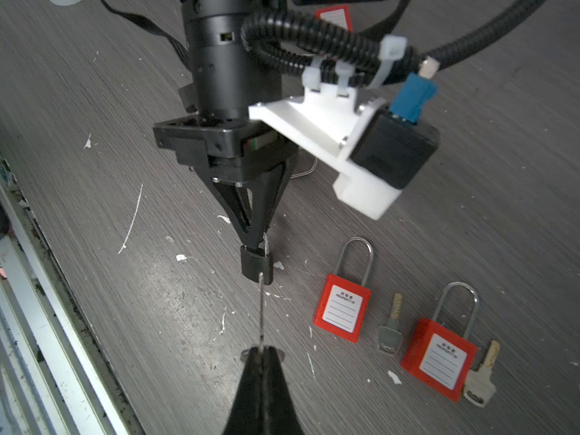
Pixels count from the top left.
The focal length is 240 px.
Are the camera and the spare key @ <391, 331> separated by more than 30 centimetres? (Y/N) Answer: N.
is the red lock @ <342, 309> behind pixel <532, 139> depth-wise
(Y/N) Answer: N.
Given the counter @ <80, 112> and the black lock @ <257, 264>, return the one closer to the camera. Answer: The nearer one is the black lock.
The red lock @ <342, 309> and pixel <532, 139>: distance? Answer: Approximately 25.5 centimetres.
